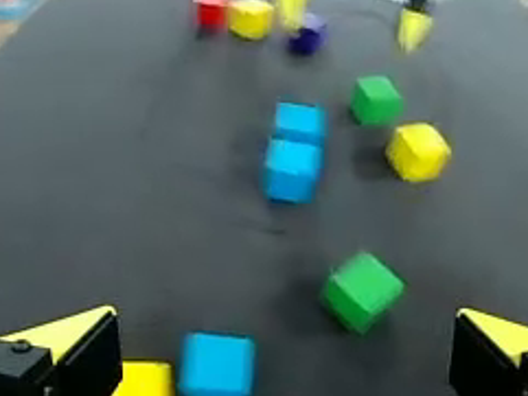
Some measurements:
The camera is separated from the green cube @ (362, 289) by 0.252 meters.
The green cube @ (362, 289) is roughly 0.039 meters across.
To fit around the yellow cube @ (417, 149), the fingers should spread 0.049 meters.
